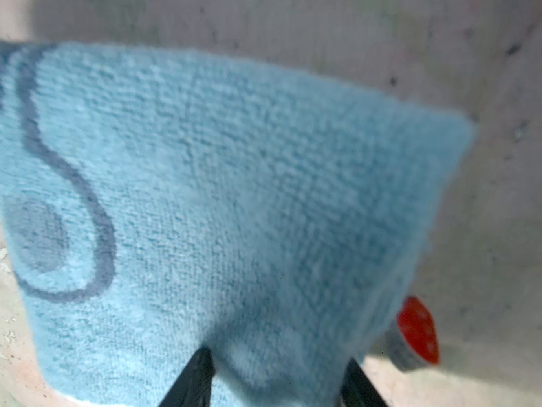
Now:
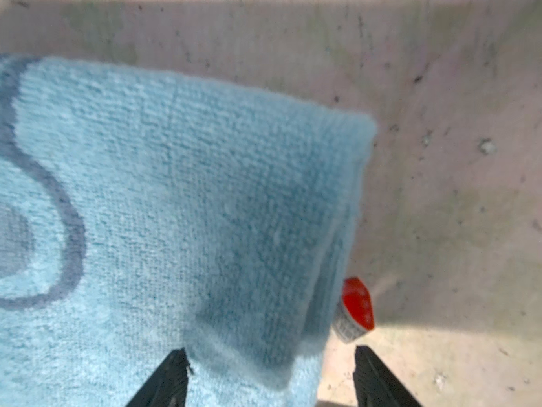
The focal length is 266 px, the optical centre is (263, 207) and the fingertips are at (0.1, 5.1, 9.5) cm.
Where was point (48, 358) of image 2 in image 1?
[88, 350]
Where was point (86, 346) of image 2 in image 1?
[121, 345]
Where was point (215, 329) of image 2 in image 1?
[248, 344]
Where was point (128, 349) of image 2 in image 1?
[165, 347]
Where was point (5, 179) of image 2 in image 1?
[37, 176]
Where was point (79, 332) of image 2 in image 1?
[115, 330]
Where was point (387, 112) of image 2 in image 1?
[463, 97]
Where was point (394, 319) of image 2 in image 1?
[453, 351]
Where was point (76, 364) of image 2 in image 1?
[113, 360]
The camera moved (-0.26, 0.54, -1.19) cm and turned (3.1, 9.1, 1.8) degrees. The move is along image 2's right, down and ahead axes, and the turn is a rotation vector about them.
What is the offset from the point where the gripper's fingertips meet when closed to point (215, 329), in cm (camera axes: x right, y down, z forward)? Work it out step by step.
In image 1: (248, 344)
Lens distortion: small
Corrected for the turn = (248, 344) rotated by (-3.1, -9.1, -1.8) degrees = (209, 367)
Shift in y = 367 − 329 = 38 px
Pixels from centre = 367 − 207 = 160 px
Depth = (focal length × move down − pixels from centre × move ahead) ÷ shift = (266 × 0.54 − 160 × (-1.19)) ÷ 38 = (143.64 − (-190.4)) ÷ 38 = 334.04 ÷ 38 = 8.8 cm
Right of the camera ≈ -1.6 cm
Down from the camera ≈ 3.7 cm
From the fingertips = (right, down, depth) − fingertips = (-1.6, 3.7, 8.8) − (0.1, 5.1, 9.5) = (-1.7, -1.4, -0.7) cm
Between the fingers? maybe
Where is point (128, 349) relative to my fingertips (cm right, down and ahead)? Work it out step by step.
In image 1: (165, 347)
Lens distortion: small
Corrected for the turn = (165, 347) rotated by (-3.1, -9.1, -1.8) degrees = (115, 382)
Shift in y = 382 − 349 = 33 px
Pixels from centre = 382 − 207 = 175 px
Depth = (focal length × move down − pixels from centre × move ahead) ÷ shift = (266 × 0.54 − 175 × (-1.19)) ÷ 33 = (143.64 − (-208.25)) ÷ 33 = 351.89 ÷ 33 = 10.7 cm
Right of the camera ≈ -5.5 cm
Down from the camera ≈ 5.3 cm
From the fingertips = (right, down, depth) − fingertips = (-5.5, 5.3, 10.7) − (0.1, 5.1, 9.5) = (-5.6, 0.2, 1.2) cm
Between the fingers? no
